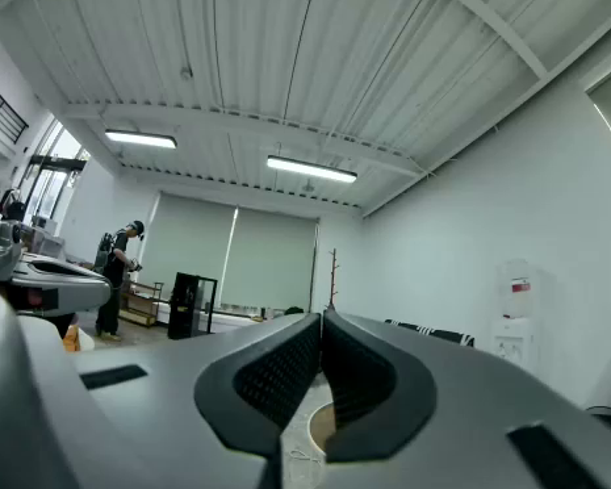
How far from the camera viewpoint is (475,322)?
158.3cm

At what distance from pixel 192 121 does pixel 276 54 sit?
53.19 inches

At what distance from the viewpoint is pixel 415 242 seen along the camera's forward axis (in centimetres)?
266.1

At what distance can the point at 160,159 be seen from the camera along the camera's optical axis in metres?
3.244

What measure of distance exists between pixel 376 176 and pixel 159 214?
451.3cm

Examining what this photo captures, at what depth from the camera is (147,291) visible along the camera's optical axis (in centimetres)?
337.0

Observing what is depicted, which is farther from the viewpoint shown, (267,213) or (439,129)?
(267,213)

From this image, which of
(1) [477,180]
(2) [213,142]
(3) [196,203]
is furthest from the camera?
(3) [196,203]

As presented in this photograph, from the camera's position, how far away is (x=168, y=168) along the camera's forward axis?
357.0 centimetres

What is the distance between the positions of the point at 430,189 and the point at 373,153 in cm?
98.5

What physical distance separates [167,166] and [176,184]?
481 mm

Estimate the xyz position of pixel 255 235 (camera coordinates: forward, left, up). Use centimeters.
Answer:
(415.8, 105.1, 16.9)

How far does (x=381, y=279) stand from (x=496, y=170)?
2.488 metres

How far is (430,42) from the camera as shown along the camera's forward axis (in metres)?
0.905

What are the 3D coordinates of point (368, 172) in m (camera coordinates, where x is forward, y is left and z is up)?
(2.952, -1.013, 1.147)

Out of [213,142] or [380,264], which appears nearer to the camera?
[213,142]

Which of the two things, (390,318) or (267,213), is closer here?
(390,318)

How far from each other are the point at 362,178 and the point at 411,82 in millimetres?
1846

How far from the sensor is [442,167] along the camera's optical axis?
2189 millimetres

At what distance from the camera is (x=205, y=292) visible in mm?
3229

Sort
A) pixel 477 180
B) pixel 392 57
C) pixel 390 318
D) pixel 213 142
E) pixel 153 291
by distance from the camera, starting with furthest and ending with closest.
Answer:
pixel 153 291, pixel 390 318, pixel 213 142, pixel 477 180, pixel 392 57

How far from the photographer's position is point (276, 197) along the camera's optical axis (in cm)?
413.5

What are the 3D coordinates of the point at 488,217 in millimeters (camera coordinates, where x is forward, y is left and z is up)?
(1543, -1864, 219)
